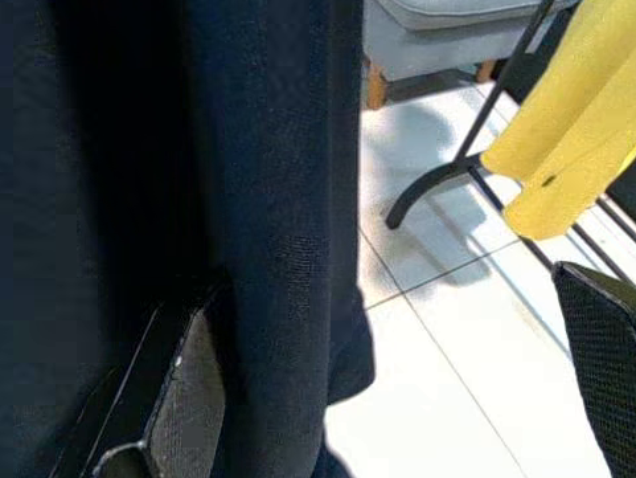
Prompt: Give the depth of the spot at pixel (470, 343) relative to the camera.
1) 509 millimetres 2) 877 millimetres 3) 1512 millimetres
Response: 2) 877 millimetres

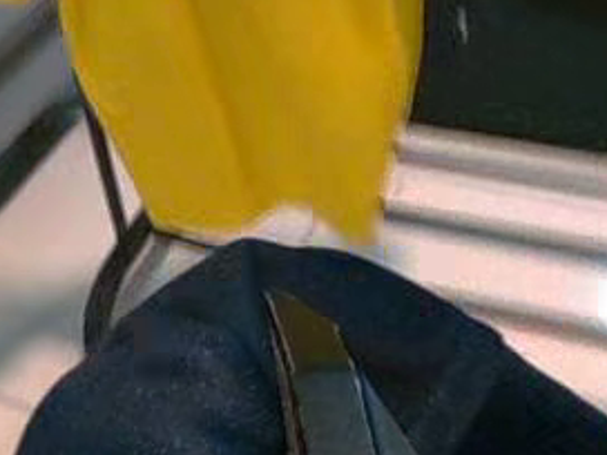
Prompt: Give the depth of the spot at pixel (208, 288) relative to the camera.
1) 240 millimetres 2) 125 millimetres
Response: 2) 125 millimetres

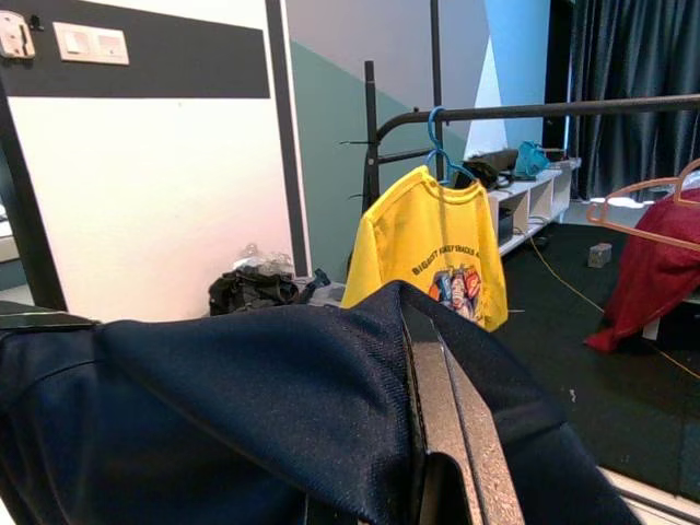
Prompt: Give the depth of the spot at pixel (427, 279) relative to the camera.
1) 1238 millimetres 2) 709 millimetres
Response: 2) 709 millimetres

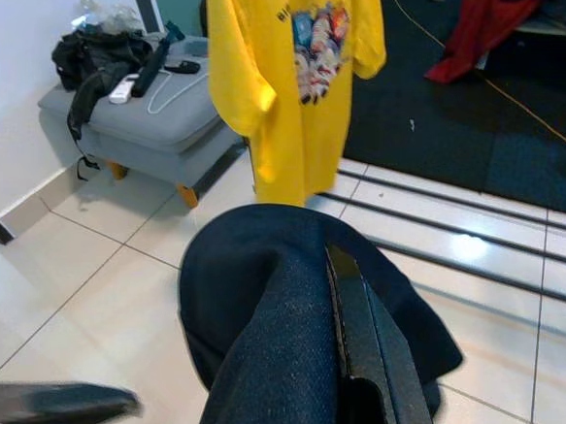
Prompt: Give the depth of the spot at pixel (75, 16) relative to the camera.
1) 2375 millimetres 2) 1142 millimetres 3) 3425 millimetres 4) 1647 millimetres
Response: 2) 1142 millimetres

